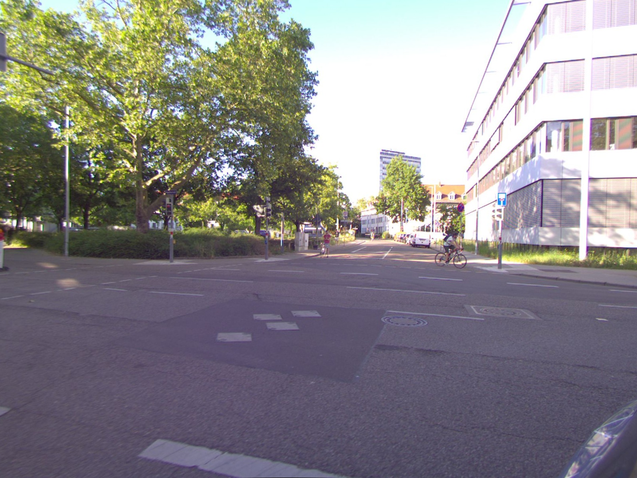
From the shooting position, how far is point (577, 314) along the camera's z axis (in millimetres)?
7904

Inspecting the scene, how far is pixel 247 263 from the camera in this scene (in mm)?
19191

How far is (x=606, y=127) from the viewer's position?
101ft

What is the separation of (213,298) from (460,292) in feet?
20.2

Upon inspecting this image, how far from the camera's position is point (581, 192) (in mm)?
26949

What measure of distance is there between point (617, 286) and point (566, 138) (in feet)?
70.9

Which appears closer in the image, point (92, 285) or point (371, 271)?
point (92, 285)

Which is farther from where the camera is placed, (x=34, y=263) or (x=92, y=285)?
(x=34, y=263)

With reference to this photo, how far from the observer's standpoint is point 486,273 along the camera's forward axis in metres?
16.8

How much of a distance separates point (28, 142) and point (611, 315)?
3370 cm

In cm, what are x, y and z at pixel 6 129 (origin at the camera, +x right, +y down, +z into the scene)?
(-2184, -738, 2603)

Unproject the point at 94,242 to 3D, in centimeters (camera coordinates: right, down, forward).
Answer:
(-1238, 19, 2091)

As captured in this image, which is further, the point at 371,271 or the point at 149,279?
the point at 371,271

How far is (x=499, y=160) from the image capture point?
43.2m

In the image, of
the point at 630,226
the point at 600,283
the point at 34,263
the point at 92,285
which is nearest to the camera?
the point at 92,285

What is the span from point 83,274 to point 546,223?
27277mm

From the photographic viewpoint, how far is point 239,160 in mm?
29274

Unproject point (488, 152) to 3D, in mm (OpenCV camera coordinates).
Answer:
(21363, -10552, 51592)

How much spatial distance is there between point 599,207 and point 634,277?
506 inches

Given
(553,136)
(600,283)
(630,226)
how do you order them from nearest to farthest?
(600,283), (630,226), (553,136)

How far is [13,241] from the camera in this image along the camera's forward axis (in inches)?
1205

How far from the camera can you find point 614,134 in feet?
102

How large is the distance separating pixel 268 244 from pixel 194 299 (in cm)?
1924
